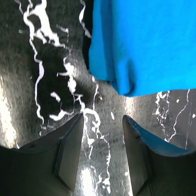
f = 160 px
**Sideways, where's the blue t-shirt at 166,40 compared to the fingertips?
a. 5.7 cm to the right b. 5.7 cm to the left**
a

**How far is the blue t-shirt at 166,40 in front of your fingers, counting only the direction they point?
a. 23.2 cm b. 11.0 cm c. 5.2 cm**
c

